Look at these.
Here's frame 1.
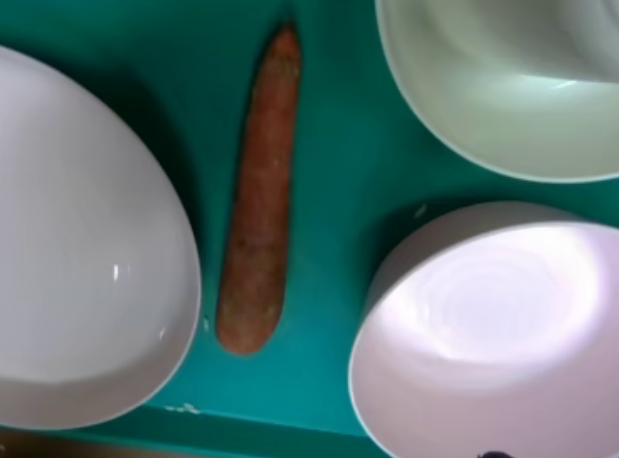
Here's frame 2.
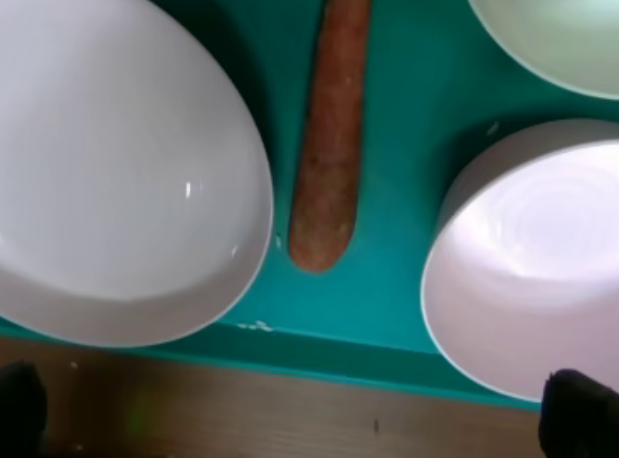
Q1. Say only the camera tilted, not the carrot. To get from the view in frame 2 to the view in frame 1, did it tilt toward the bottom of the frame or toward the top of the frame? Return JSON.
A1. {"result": "toward the top of the frame"}

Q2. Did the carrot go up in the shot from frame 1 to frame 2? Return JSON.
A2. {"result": "yes"}

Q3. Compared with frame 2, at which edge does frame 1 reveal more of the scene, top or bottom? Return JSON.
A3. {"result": "top"}

